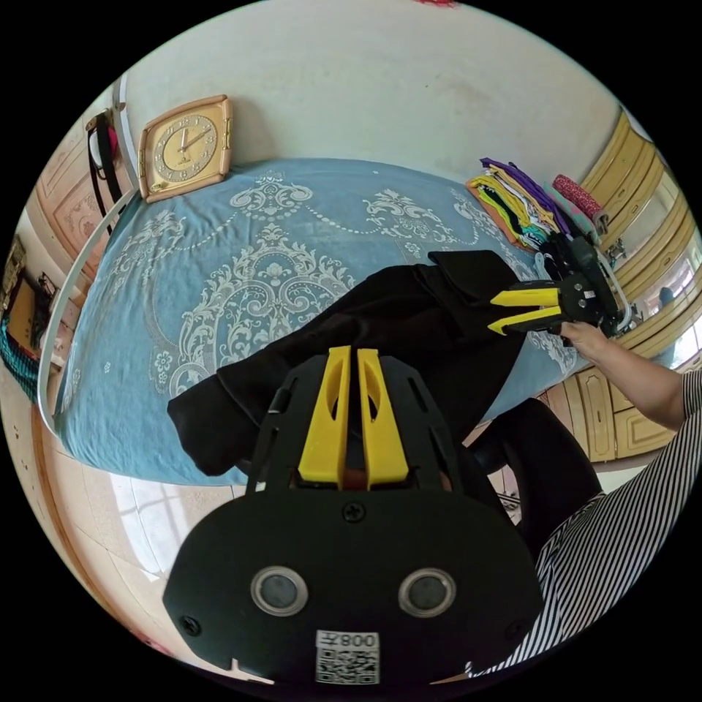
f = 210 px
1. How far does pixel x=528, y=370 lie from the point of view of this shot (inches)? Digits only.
18
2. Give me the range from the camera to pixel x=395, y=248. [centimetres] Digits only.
53
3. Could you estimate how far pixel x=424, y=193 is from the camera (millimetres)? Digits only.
710
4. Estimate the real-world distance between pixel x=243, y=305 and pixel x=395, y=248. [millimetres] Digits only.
431
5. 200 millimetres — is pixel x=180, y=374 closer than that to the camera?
no
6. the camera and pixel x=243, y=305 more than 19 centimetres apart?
yes
